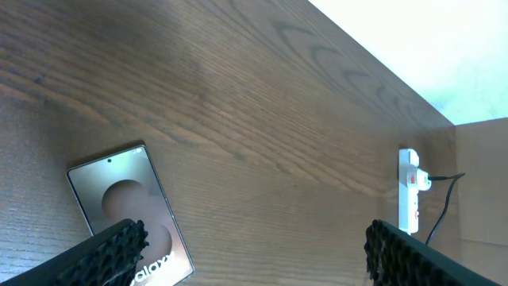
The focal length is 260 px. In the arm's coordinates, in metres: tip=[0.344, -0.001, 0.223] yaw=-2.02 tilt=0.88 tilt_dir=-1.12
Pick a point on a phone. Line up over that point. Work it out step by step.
Phone: pixel (115, 183)
Spot straight below the gripper: (124, 206)
Gap right in the picture ≈ -0.010 m
Gap up in the picture ≈ 0.024 m
Picture right, in the arm's axes = (cos(yaw), sin(yaw)) = (cos(-2.02), sin(-2.02)) = (-0.434, -0.901)
Picture up, in the arm's axes = (-sin(yaw), cos(yaw)) = (0.901, -0.434)
Move = gap right × picture right + gap up × picture up = -0.010 × (-0.434, -0.901) + 0.024 × (0.901, -0.434) = (0.026, -0.001) m
Target = tip + move = (0.344, -0.001) + (0.026, -0.001) = (0.370, -0.002) m
Distance to move = √(0.026² + (-0.001)²) = 0.026 m
Lined up to begin with (within 0.02 m)? 0.026 ≥ 0.02, so no
